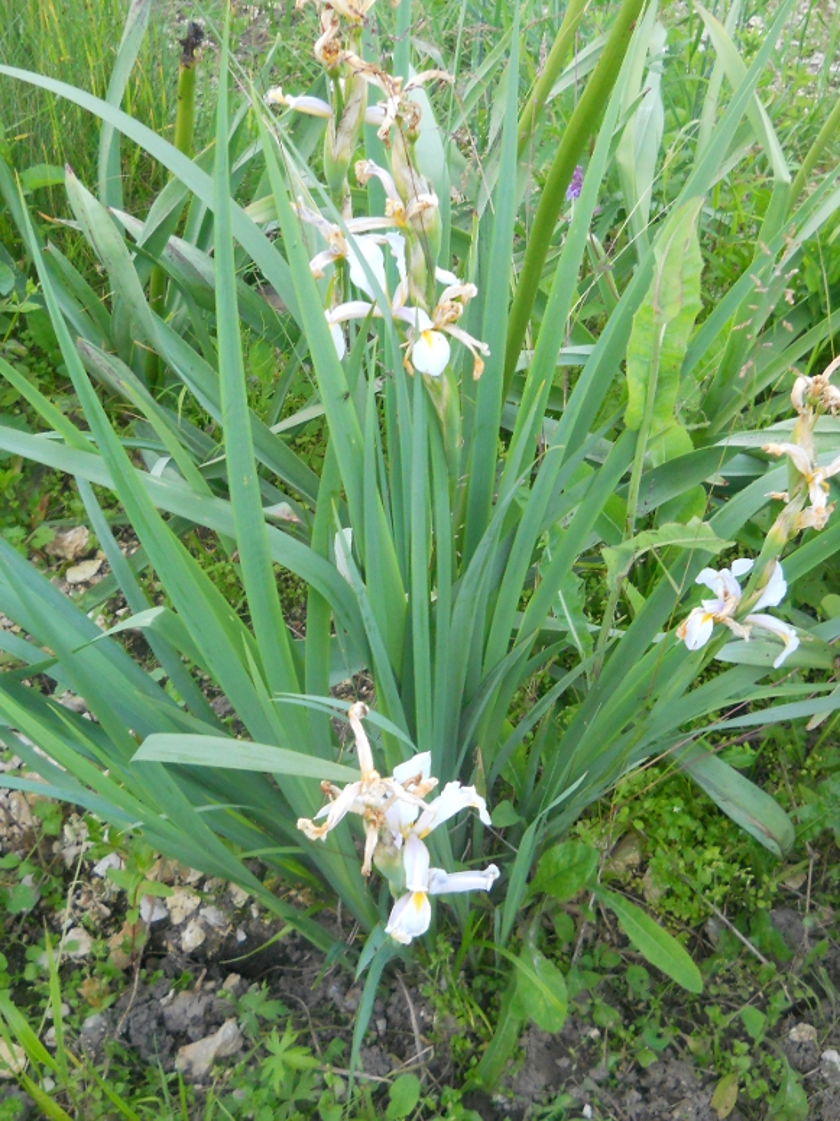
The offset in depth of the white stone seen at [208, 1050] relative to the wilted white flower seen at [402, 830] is one hundred ninety-four millimetres.
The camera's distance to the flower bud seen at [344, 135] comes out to six hundred sixty-nine millimetres.
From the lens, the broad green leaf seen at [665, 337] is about seven hundred twelve millimetres away.
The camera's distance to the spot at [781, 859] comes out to eight hundred ninety-nine millimetres.
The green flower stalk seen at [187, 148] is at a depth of one thousand forty-four millimetres.
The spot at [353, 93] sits six hundred fifty-three millimetres from the camera.
